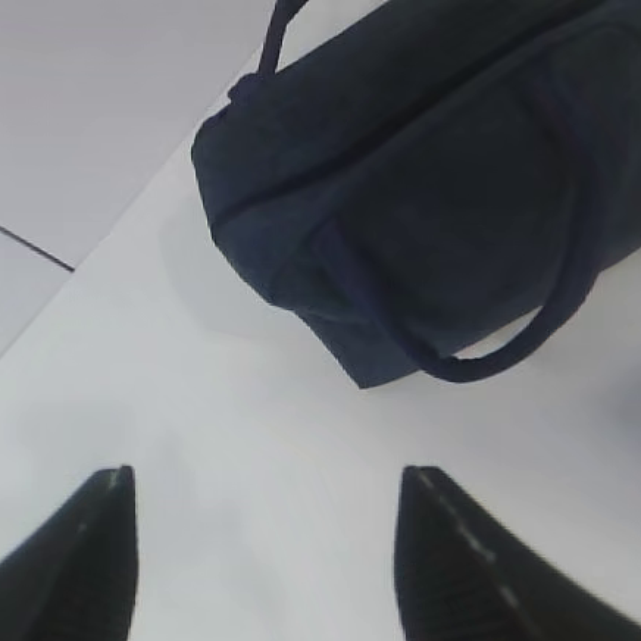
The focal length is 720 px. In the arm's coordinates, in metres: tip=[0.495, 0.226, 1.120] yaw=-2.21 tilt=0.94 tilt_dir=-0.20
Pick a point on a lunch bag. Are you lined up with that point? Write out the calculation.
Lunch bag: pixel (443, 163)
Going straight down, the gripper lands at: (574, 632)
Gap right in the picture ≈ 0.002 m
Gap up in the picture ≈ 0.186 m
Picture right, in the arm's axes = (cos(yaw), sin(yaw)) = (cos(-2.21), sin(-2.21)) = (-0.597, -0.803)
Picture up, in the arm's axes = (-sin(yaw), cos(yaw)) = (0.803, -0.597)
Move = gap right * picture right + gap up * picture up = 0.002 * (-0.597, -0.803) + 0.186 * (0.803, -0.597) = (0.148, -0.113) m
Goal = tip + move = (0.495, 0.226) + (0.148, -0.113) = (0.643, 0.113) m
Distance to move = sqrt(0.148^2 + (-0.113)^2) = 0.186 m
Lined up (within 0.02 m)? 0.186 >= 0.02, so no
